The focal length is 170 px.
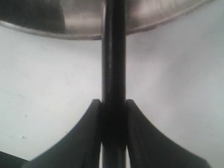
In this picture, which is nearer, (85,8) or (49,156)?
(49,156)

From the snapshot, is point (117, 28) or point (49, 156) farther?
point (117, 28)

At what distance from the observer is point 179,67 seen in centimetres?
14.1

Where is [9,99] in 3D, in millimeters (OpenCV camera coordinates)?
(-92, 21, 155)

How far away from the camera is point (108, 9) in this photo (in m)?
0.11

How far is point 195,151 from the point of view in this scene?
7.64 inches

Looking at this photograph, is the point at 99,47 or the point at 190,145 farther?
the point at 190,145

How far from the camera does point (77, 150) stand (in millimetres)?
70

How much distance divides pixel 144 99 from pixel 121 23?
0.08 m

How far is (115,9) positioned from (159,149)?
0.08 m

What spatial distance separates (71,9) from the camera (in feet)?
0.35

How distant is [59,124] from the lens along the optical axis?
0.17 meters

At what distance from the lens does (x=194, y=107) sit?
16.3 centimetres

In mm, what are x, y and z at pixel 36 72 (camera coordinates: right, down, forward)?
(-61, -3, 142)

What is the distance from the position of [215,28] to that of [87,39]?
9.3 cm

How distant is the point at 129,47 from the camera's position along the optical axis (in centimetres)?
13.2

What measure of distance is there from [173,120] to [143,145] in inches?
3.84

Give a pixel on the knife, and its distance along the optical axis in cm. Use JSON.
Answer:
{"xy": [113, 62], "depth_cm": 10.9}
